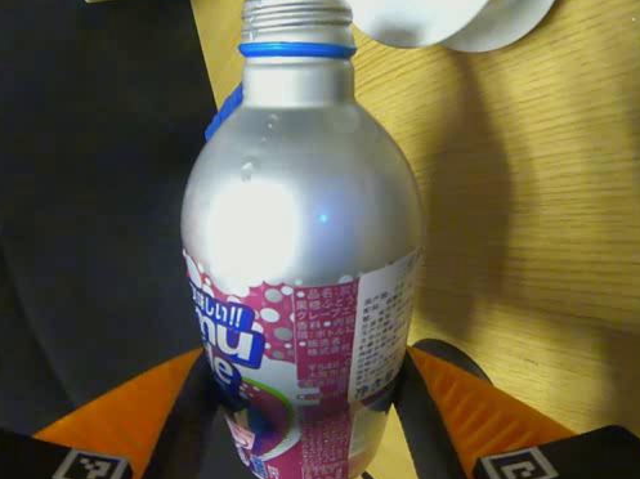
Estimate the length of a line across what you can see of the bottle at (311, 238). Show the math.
Actual span ≈ 5.6 cm
Endpoints: (182, 222), (418, 253)
Apparent span = √((418 - 182)² + (253 - 222)²) = 238 px
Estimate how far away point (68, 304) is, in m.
0.355
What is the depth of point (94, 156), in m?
0.386
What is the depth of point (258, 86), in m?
0.091
